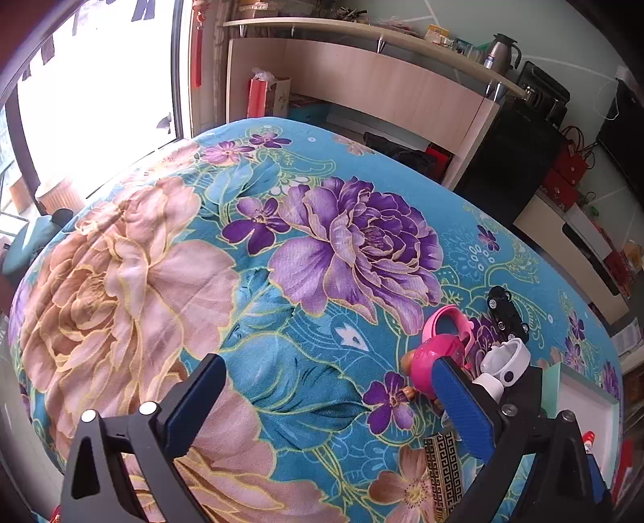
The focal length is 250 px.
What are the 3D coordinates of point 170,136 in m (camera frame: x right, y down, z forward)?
(-1.020, -0.960, 1.152)

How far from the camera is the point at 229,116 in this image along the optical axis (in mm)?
1054

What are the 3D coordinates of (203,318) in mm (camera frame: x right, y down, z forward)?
(-93, 27, 169)

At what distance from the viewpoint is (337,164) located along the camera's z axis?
32.7 cm

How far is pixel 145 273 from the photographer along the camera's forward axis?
0.174 meters

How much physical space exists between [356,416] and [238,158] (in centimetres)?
32.8

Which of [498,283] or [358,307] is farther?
[498,283]

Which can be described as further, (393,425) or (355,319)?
(355,319)

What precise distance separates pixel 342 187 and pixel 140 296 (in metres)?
0.256

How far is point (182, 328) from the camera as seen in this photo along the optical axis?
0.160 metres

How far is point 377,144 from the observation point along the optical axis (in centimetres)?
107.6

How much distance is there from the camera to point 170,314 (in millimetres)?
164

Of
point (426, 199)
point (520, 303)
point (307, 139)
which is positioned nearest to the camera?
point (520, 303)

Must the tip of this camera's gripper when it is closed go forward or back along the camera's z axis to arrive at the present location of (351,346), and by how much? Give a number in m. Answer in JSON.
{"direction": "forward", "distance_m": 0.051}

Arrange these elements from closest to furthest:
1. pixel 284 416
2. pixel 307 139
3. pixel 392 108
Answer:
1. pixel 284 416
2. pixel 307 139
3. pixel 392 108

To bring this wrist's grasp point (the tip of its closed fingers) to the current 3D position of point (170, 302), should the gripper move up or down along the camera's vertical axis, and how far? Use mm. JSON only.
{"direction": "up", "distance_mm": 20}

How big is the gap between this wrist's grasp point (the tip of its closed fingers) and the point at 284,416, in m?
0.061

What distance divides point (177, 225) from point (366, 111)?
1.383 metres

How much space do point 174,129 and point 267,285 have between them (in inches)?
62.00

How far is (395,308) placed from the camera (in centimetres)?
21.0

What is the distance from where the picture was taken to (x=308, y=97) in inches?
48.46

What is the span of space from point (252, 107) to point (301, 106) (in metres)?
0.297

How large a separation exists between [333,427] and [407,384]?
0.068 meters

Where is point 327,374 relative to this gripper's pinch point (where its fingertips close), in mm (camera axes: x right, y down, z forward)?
(1, 29, 36)

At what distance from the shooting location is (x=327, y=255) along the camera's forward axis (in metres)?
0.228

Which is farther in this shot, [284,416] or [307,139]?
[307,139]

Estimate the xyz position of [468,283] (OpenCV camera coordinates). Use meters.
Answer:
(0.160, 0.000, 0.247)
